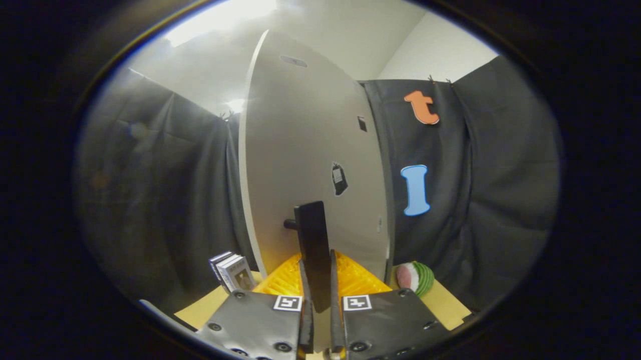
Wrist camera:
estimated depth of the spot at 391,123 (centimetres) ... 81.2
the spot at 201,240 z-depth (centimetres) ... 67.0
the spot at 292,298 camera distance (centimetres) ... 6.4
depth to the spot at 415,243 (centimetres) ... 81.6
camera range to the spot at 396,161 (centimetres) ... 82.4
